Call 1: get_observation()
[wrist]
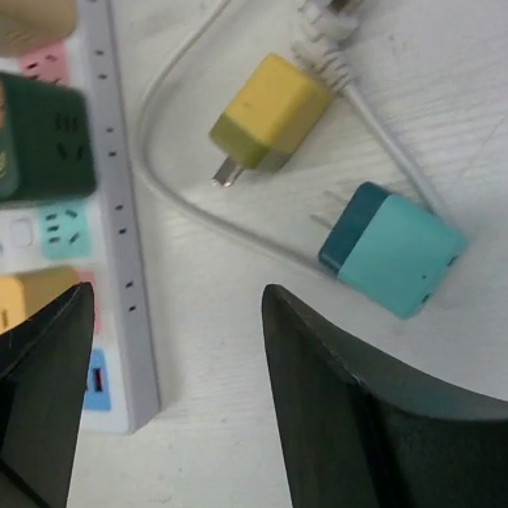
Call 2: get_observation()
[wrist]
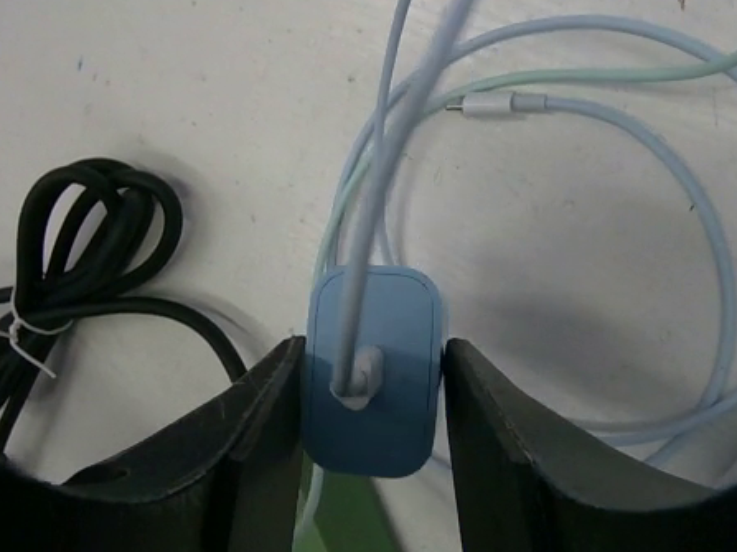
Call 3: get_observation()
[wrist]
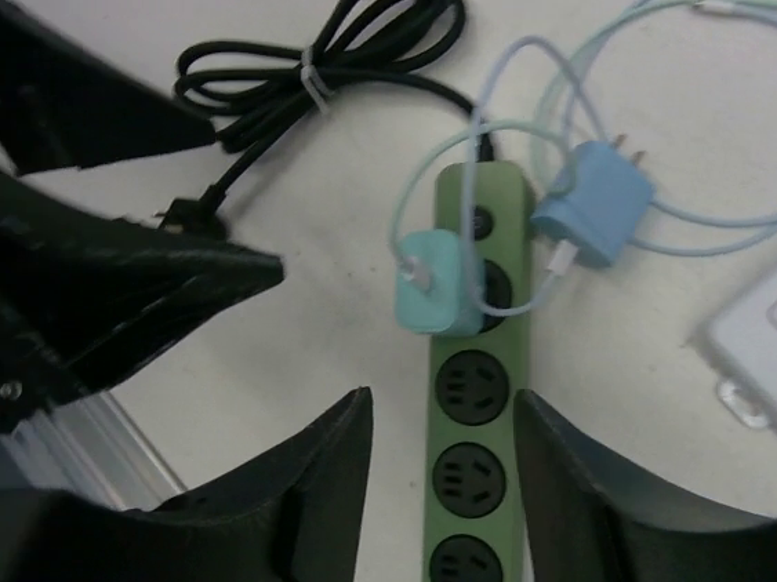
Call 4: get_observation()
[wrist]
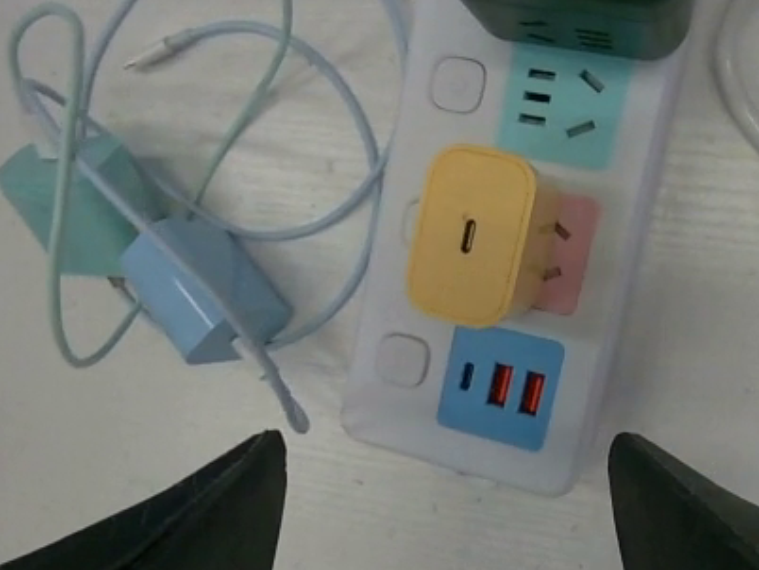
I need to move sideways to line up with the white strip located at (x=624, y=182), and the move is 48 mm right.
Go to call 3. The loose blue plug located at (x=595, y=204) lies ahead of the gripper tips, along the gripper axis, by 116 mm.
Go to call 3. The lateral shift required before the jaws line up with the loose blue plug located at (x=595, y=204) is 67 mm right.
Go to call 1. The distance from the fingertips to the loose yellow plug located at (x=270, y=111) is 100 mm.
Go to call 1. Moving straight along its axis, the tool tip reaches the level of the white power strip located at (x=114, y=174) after 116 mm.
